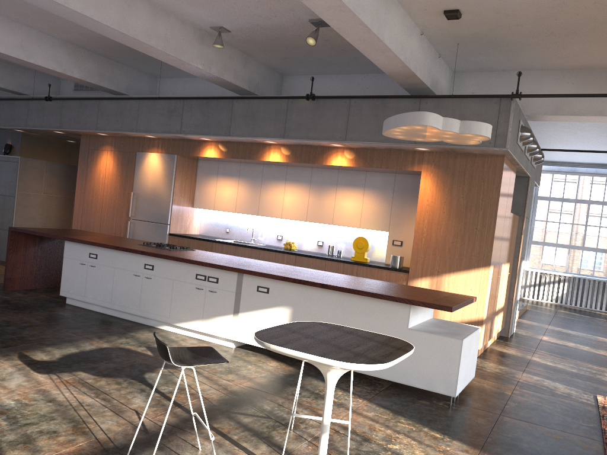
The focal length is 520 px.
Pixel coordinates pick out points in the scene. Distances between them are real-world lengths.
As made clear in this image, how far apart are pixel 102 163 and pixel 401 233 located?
238 inches

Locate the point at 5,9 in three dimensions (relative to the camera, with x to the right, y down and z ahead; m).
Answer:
(-4.39, -3.15, 7.19)

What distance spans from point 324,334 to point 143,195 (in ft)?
24.1

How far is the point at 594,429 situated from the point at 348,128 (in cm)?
461

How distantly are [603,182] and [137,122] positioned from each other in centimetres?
1218

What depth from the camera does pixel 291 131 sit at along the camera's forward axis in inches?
301

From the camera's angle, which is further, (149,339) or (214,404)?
(149,339)

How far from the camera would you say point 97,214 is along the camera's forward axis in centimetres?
1016

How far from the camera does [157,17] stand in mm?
6399

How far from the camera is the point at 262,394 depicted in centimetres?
471

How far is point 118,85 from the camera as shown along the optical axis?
9.47 meters

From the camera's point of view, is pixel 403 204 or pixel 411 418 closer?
pixel 411 418

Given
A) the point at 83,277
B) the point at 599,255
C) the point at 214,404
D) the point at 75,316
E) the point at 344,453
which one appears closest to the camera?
the point at 344,453

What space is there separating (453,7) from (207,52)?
3464 mm

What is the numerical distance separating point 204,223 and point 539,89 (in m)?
6.18

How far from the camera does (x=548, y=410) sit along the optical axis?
5.21 metres

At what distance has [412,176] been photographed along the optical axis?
7901mm

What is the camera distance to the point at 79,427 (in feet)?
11.9

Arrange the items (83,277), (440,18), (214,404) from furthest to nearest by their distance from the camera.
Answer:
1. (83,277)
2. (440,18)
3. (214,404)

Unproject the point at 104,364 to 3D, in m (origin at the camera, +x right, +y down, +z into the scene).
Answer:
(-2.12, 1.20, 5.01)

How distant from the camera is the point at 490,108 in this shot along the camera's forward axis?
6395 millimetres

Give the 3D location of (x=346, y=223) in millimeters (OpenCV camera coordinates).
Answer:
(329, -245, 8381)

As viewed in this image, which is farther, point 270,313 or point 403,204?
point 403,204
